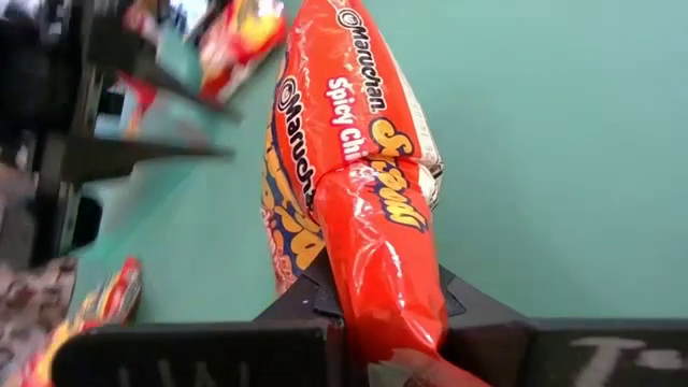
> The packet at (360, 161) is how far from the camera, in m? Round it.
About 0.08 meters.
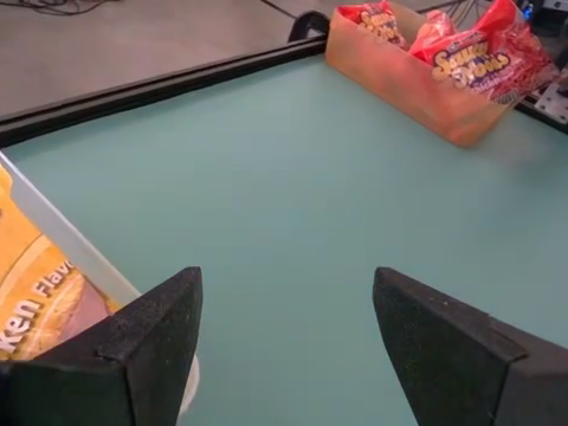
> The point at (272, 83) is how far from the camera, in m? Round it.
About 0.47 meters.
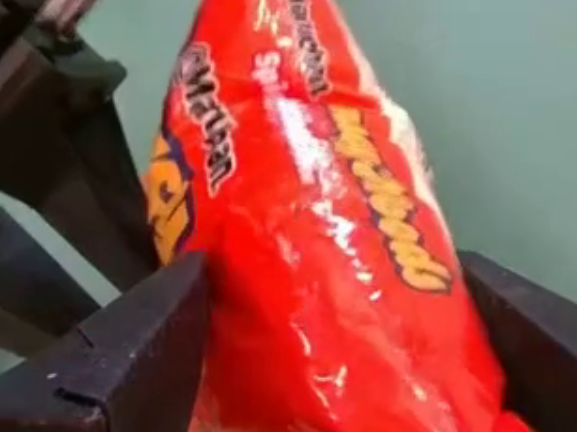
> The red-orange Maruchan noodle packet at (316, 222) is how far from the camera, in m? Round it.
About 0.10 meters.
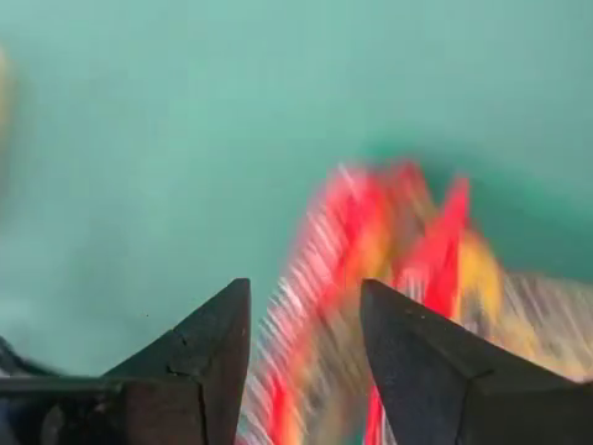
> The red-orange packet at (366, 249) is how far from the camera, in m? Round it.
About 0.20 meters.
